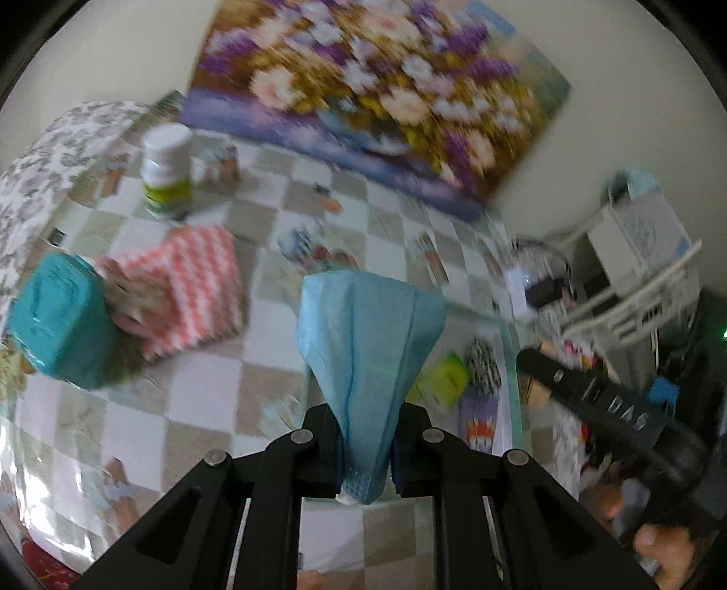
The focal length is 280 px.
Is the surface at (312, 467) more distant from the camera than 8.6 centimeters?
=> No.
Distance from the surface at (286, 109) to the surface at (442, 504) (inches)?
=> Approximately 19 inches.
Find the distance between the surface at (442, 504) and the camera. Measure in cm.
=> Approximately 5 centimeters.
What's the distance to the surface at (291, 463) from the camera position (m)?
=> Approximately 0.06 meters.
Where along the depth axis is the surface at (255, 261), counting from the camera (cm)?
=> Approximately 29 centimeters.
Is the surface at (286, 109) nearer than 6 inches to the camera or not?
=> No.
